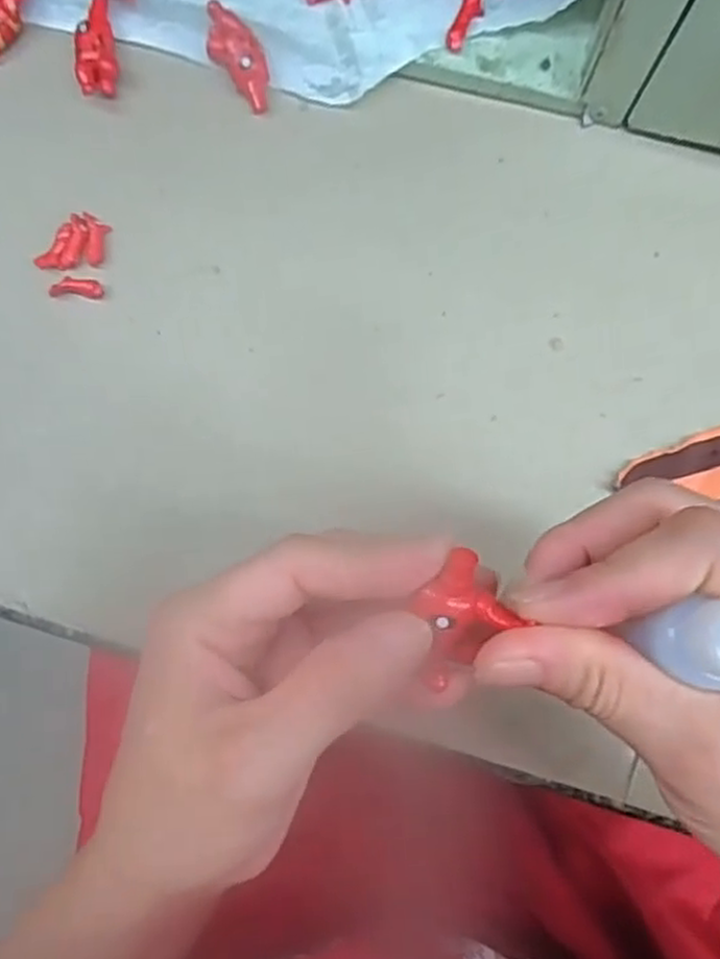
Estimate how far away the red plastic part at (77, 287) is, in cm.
32.8
